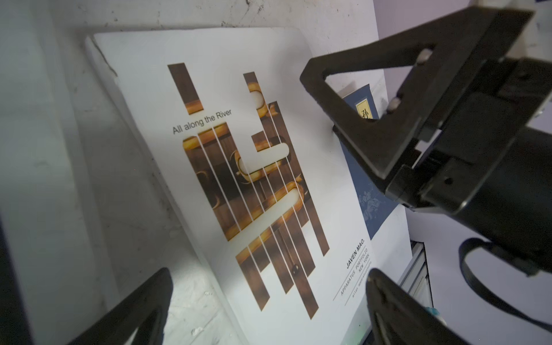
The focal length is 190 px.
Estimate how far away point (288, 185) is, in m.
0.174
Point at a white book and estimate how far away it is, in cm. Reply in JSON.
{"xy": [227, 121], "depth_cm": 14.1}
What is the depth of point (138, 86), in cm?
11.6
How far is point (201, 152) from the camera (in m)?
0.131
